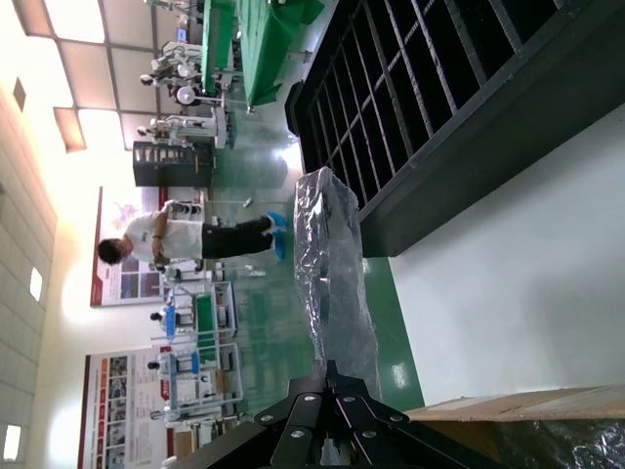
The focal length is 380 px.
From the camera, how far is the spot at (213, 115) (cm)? Approximately 675 cm.
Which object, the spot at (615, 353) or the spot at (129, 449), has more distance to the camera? The spot at (129, 449).
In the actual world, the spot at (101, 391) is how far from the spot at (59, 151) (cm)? Approximately 486 cm.
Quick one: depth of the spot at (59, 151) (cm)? Approximately 784 cm.
